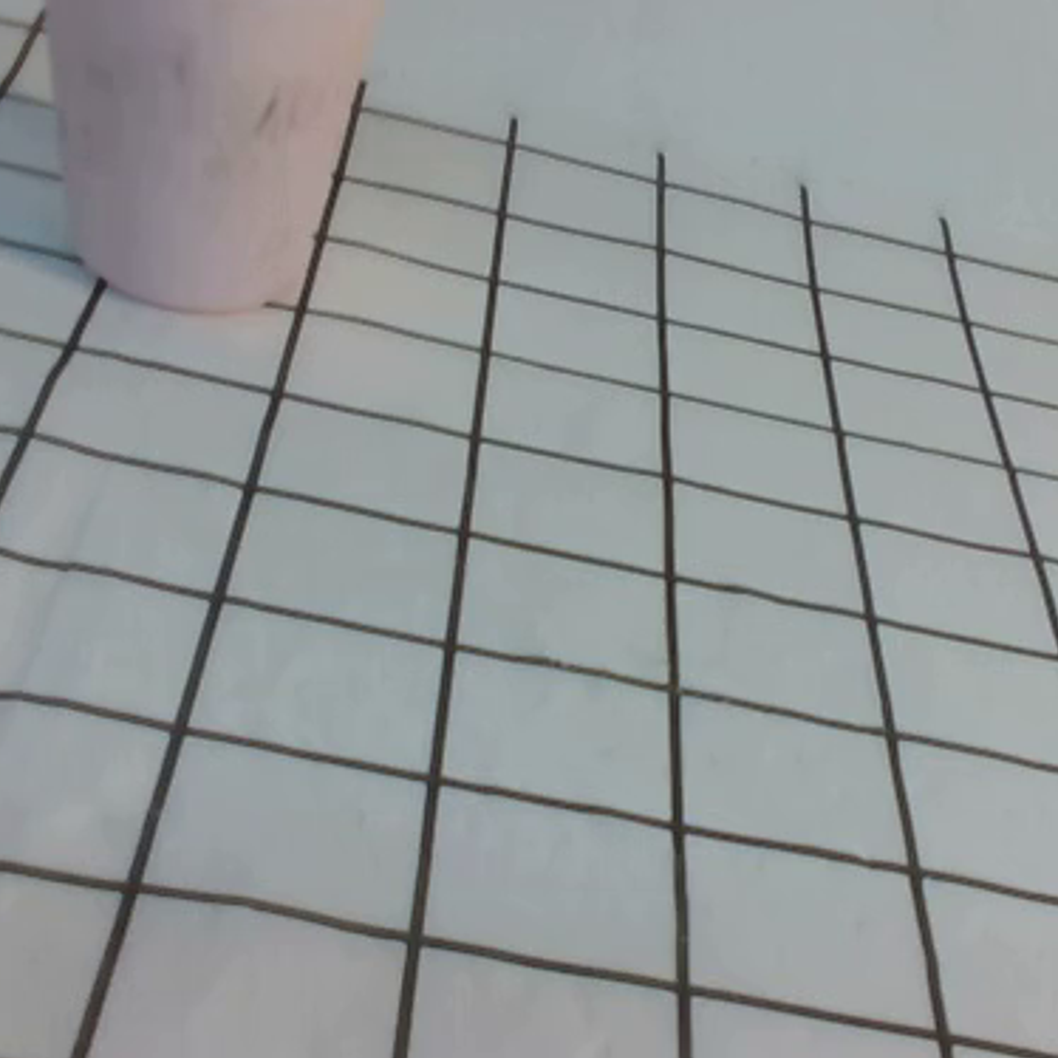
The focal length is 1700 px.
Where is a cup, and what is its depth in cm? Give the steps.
Location: (205, 83)
Edge pixels: (63, 141), (340, 141)
Size in pixels = 340 − 63 = 277 px
True size ≈ 5.9 cm
Distance from the camera = focal length × true size ÷ size in pixels = 1700 × 5.9 ÷ 277 = 36.2 cm
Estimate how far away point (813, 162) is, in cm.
50.3
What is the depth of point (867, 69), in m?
0.485
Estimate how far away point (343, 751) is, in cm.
30.3
